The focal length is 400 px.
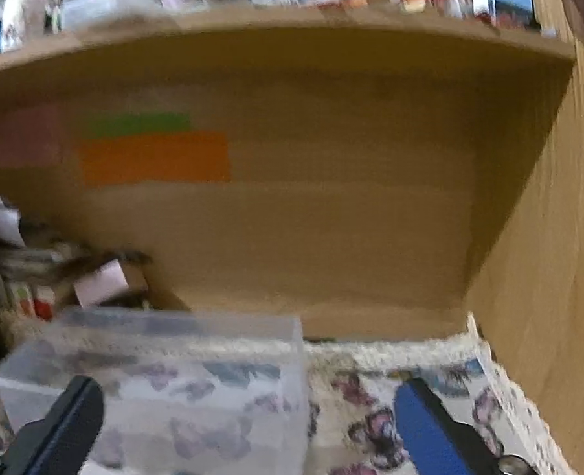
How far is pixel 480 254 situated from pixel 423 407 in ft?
1.37

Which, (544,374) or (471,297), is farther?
(471,297)

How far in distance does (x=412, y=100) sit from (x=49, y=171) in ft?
1.61

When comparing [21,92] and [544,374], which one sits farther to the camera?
[21,92]

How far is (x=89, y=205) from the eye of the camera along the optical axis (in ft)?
1.62

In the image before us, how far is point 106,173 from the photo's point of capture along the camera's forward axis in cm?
48.5

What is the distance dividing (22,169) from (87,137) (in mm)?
121

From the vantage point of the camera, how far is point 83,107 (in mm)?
463

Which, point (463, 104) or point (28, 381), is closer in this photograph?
point (28, 381)

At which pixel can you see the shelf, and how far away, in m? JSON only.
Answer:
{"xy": [219, 36], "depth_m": 0.274}

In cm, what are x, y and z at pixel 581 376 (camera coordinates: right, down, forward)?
(23.2, 9.9, 24.0)

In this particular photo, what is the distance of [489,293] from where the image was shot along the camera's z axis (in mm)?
427

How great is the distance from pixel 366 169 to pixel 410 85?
0.12m

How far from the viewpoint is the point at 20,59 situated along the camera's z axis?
24.9 centimetres

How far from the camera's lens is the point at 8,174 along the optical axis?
1.577 feet

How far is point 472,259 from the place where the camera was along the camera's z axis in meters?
0.48

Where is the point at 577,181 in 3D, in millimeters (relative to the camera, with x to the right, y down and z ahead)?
(235, -52, 265)

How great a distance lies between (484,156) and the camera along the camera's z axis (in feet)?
1.46

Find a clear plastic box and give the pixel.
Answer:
(186, 393)
